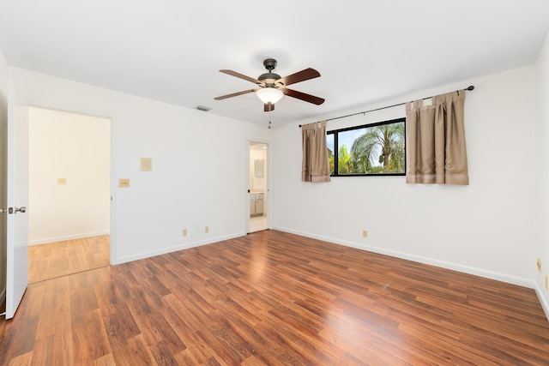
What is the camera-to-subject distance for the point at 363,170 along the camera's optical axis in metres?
4.00

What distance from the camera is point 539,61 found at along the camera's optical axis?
7.61 feet

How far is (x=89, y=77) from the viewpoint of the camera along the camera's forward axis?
2.84 metres

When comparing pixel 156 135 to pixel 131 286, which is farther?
pixel 156 135

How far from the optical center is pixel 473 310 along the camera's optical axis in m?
2.12

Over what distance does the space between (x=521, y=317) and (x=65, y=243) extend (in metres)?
6.66

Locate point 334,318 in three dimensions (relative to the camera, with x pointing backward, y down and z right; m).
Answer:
(-2.02, 1.22, 0.55)

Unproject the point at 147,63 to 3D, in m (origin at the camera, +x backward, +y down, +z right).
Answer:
(-2.51, -1.34, -1.43)

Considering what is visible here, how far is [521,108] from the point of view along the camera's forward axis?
260 centimetres

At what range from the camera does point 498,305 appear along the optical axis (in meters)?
2.20

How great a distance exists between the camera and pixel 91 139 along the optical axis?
4.84m

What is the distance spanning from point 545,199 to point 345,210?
8.06ft

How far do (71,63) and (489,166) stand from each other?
5093 mm

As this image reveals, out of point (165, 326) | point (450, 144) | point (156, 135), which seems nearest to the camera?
point (165, 326)

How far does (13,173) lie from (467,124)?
4.97 m

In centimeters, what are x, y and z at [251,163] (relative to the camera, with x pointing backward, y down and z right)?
(-812, -72, -83)

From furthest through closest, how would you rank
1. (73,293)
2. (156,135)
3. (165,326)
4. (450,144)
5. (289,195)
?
1. (289,195)
2. (156,135)
3. (450,144)
4. (73,293)
5. (165,326)

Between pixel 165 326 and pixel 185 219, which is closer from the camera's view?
pixel 165 326

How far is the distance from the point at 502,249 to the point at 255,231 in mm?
4174

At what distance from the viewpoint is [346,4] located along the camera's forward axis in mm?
1646

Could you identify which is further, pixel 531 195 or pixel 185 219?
pixel 185 219

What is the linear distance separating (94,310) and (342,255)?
10.5 feet

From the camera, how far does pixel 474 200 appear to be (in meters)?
2.90
